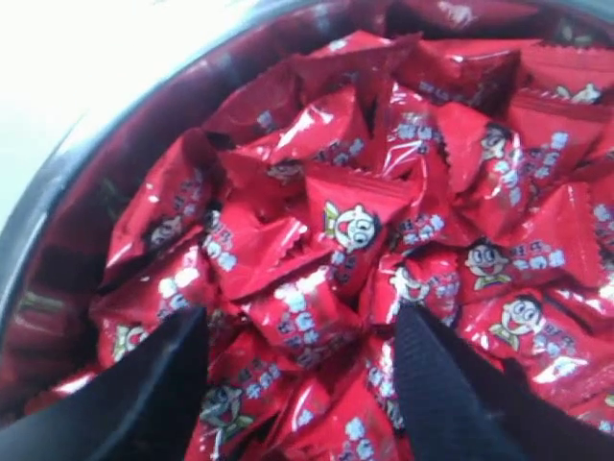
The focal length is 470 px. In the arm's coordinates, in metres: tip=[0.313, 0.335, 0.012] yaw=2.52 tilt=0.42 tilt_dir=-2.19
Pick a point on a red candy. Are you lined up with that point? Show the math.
Red candy: pixel (568, 365)
Where the gripper would land: (303, 336)
Error right in the image ≈ 0.072 m
Error up in the image ≈ -0.008 m
Image right, in the arm's axes = (cos(yaw), sin(yaw)) = (cos(2.52), sin(2.52)) = (-0.813, 0.582)
Image up, in the arm's axes = (-sin(yaw), cos(yaw)) = (-0.582, -0.813)
Move = error right × image right + error up × image up = 0.072 × (-0.813, 0.582) + (-0.008) × (-0.582, -0.813) = (-0.054, 0.048) m
Target = tip + move = (0.313, 0.335) + (-0.054, 0.048) = (0.259, 0.383) m
Length of the move = √((-0.054)² + 0.048²) = 0.072 m
Lined up (within 0.02 m)? 0.072 ≥ 0.02, so no
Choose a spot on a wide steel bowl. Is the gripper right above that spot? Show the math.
Wide steel bowl: pixel (54, 239)
Where the gripper would land: (303, 336)
Error right in the image ≈ -0.060 m
Error up in the image ≈ 0.024 m
Image right, in the arm's axes = (cos(yaw), sin(yaw)) = (cos(2.52), sin(2.52)) = (-0.813, 0.582)
Image up, in the arm's axes = (-sin(yaw), cos(yaw)) = (-0.582, -0.813)
Move = error right × image right + error up × image up = -0.060 × (-0.813, 0.582) + 0.024 × (-0.582, -0.813) = (0.035, -0.054) m
Target = tip + move = (0.313, 0.335) + (0.035, -0.054) = (0.348, 0.281) m
Length of the move = √(0.035² + (-0.054)²) = 0.064 m
Lined up (within 0.02 m)? 0.064 ≥ 0.02, so no
